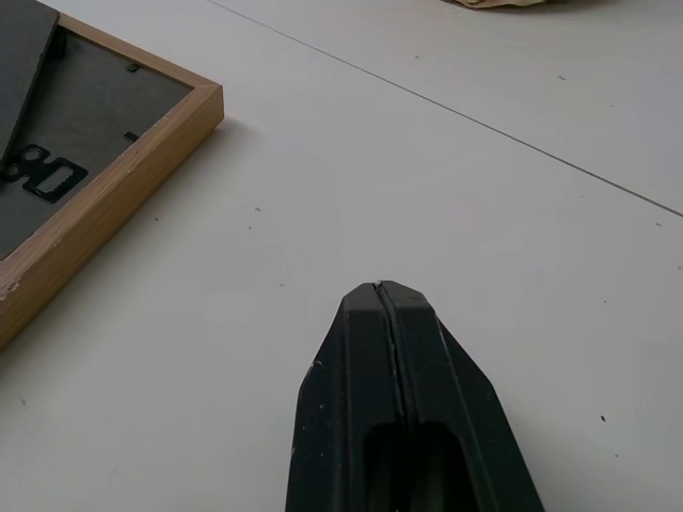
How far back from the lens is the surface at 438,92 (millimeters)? 209 millimeters.
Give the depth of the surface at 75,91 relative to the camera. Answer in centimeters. 16.7 centimeters.
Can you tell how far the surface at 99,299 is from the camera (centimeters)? 13.2 centimeters.
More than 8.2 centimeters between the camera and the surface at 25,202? Yes.
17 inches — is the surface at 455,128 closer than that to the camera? Yes.
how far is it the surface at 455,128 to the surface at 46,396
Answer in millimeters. 182 millimeters.
